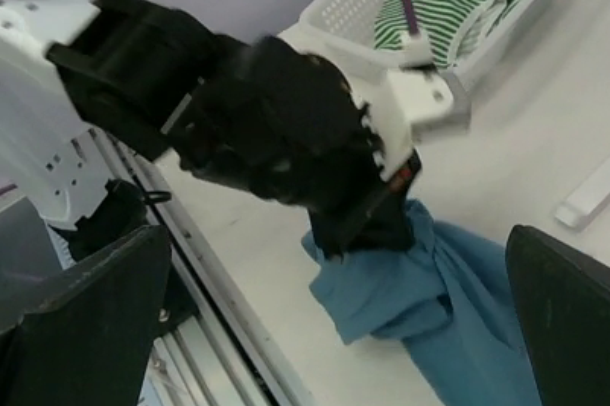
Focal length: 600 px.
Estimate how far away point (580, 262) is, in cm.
11.4
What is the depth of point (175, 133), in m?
0.34
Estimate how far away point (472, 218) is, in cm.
65.6
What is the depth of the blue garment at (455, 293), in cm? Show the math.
Actual size ≈ 13.1 cm
Edge pixels: (407, 350), (497, 245)
Size in the image = √((497 − 407)² + (350 − 245)²) = 138 px
Depth = focal length × actual size ÷ size in the image = 600 × 13.1 ÷ 138 = 57.0 cm
